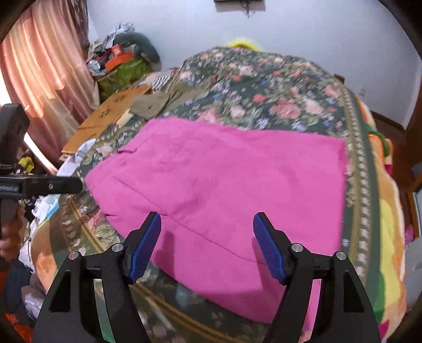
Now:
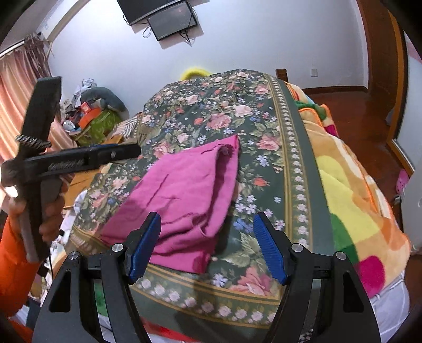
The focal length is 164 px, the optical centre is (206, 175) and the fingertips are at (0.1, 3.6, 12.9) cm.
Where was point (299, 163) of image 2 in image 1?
[367, 201]
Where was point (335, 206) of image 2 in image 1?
[384, 264]
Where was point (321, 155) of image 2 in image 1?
[382, 199]
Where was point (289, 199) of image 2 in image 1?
[354, 245]
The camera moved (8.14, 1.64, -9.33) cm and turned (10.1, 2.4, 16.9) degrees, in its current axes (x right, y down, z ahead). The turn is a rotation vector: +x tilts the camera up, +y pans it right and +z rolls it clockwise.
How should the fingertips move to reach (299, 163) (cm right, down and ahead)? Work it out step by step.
Same point in image 1: (367, 201)
Lens distortion: too large to triangulate
Depth ~ 25.5 cm
Right of the camera ~ 16.5 cm
Down from the camera ~ -2.1 cm
Offset = (right, down, depth) - fingertips = (16.5, -2.1, 25.5) - (0.1, 3.6, 12.9) = (16.4, -5.7, 12.6) cm
If I closed now, would that point be between the fingertips? no
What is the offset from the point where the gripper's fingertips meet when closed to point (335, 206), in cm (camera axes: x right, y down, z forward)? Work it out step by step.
Same point in image 1: (384, 264)
Lens distortion: too large to triangulate
Depth ~ 17.4 cm
Right of the camera ~ 18.3 cm
Down from the camera ~ 4.5 cm
Offset = (right, down, depth) - fingertips = (18.3, 4.5, 17.4) - (0.1, 3.6, 12.9) = (18.2, 0.9, 4.5) cm
If I closed now, would that point be between the fingertips? no
